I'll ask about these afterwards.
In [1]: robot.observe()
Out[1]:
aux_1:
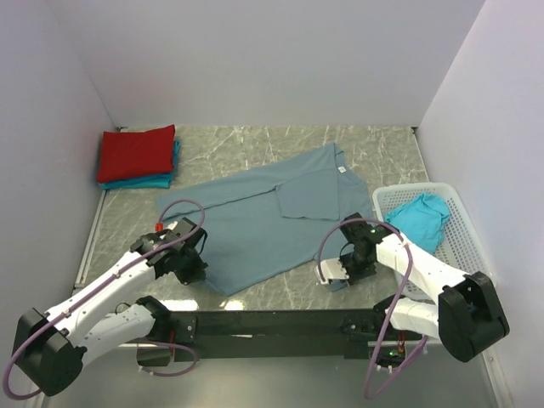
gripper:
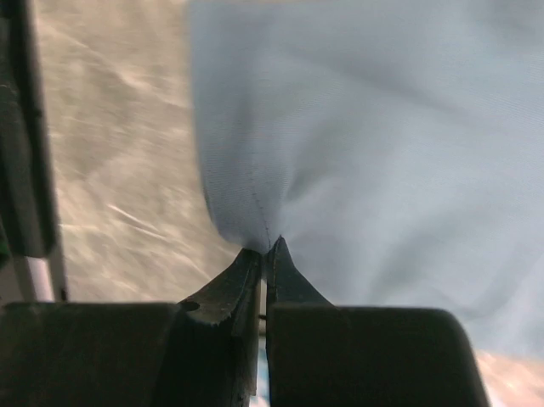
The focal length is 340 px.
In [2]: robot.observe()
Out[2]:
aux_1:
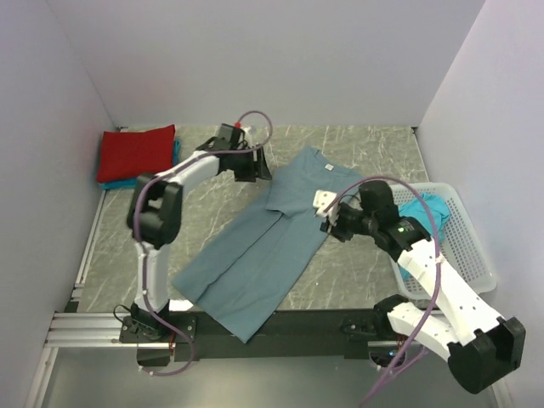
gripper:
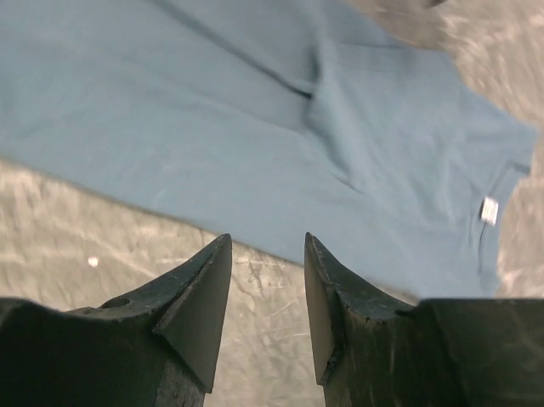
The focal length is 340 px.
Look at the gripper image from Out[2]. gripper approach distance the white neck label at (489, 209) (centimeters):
17.3
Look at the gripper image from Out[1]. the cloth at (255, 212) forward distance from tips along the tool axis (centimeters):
1.6
